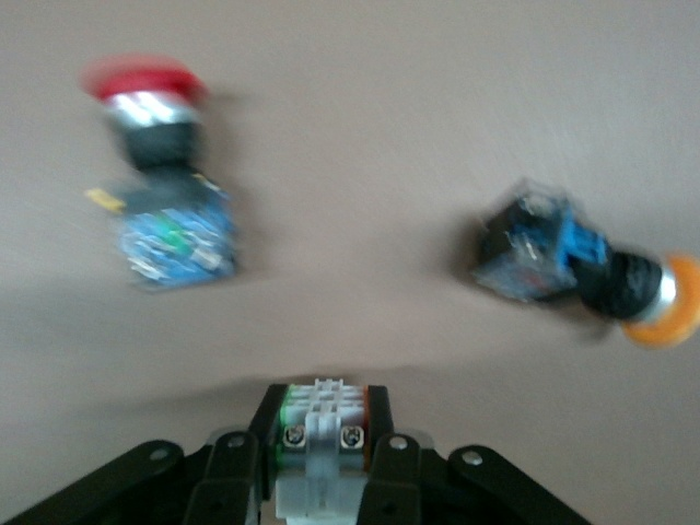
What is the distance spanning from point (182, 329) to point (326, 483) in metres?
0.090

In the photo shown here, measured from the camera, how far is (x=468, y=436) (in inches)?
7.39

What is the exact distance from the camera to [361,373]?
184mm

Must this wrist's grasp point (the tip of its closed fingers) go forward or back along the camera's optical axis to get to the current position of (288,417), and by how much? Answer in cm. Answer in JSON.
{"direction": "back", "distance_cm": 2.3}

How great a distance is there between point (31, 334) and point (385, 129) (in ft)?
0.569

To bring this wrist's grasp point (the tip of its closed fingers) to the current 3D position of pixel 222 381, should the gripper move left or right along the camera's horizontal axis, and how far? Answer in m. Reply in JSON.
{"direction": "left", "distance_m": 0.046}

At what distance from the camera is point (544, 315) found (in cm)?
18.6

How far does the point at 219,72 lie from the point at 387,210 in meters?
0.090

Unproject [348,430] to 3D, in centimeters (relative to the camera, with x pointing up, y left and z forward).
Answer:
(-5.1, 0.2, 13.3)

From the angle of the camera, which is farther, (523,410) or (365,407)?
(523,410)

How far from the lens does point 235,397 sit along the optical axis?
0.600 ft

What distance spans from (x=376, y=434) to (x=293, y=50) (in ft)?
0.497

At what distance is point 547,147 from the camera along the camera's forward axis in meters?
0.181

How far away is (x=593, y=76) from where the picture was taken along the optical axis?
0.590 ft

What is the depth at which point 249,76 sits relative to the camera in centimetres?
17.5

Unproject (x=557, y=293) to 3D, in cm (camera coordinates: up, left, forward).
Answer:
(-1.0, -7.6, 15.7)

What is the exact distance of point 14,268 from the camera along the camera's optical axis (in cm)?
17.7

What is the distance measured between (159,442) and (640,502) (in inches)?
8.22

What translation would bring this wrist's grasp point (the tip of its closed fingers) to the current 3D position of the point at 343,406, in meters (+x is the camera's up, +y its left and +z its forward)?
(0.015, -0.007, -0.021)

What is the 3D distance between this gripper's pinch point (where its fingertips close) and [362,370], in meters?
0.030

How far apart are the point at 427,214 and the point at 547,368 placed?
0.087m

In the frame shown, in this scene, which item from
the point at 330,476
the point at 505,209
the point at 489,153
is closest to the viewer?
the point at 330,476

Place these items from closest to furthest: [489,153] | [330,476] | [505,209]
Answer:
[330,476]
[505,209]
[489,153]

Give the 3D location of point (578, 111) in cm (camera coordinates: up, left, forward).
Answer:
(6.7, -9.6, 18.1)

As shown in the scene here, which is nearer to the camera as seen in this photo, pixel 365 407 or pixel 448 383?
pixel 365 407

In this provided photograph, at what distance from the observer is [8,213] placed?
175mm
